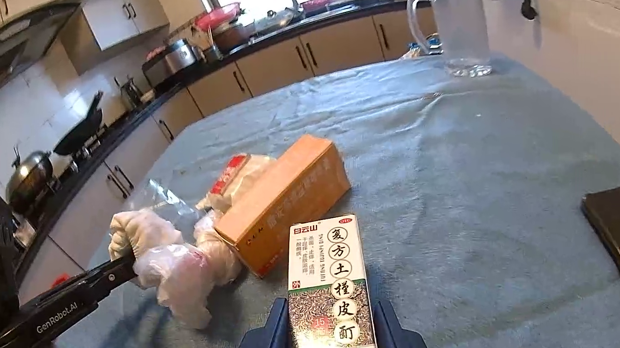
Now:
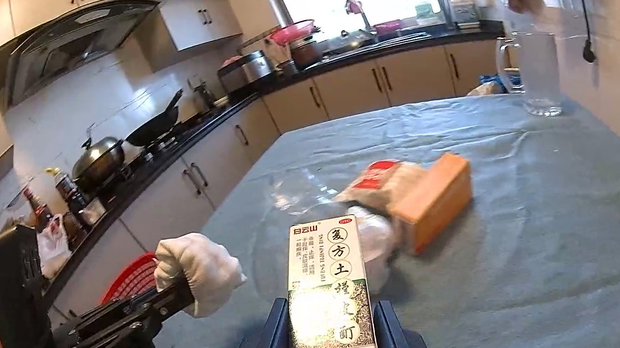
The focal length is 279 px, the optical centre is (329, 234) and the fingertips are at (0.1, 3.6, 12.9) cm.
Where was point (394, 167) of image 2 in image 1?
[242, 163]
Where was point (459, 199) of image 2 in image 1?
[323, 193]
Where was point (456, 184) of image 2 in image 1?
[313, 176]
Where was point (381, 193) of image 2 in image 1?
[224, 199]
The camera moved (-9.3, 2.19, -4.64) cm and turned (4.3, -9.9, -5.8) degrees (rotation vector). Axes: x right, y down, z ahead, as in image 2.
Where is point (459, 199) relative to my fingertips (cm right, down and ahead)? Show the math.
Match in image 1: (323, 193)
Lens distortion: too large to triangulate
Estimated depth ≈ 24.7 cm
Right of the camera ≈ 12.5 cm
Down from the camera ≈ -3.4 cm
Offset = (right, down, depth) − fingertips = (12.5, -3.4, 24.7) − (0.1, 3.6, 12.9) = (12.4, -7.0, 11.8) cm
Between the fingers? no
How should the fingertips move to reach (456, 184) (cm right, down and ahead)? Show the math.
Match in image 1: (313, 176)
Lens distortion: too large to triangulate
Estimated depth ≈ 23.4 cm
Right of the camera ≈ 11.6 cm
Down from the camera ≈ -4.6 cm
Offset = (right, down, depth) − fingertips = (11.6, -4.6, 23.4) − (0.1, 3.6, 12.9) = (11.5, -8.2, 10.5) cm
Between the fingers? no
